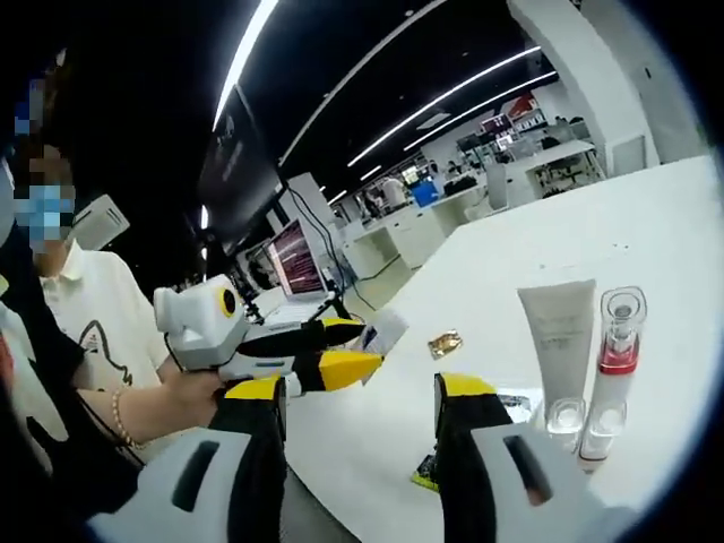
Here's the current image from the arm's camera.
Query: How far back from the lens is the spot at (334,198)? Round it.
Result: 550 cm
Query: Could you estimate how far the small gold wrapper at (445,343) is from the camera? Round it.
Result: 43 cm
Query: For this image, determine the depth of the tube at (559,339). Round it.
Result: 12 cm
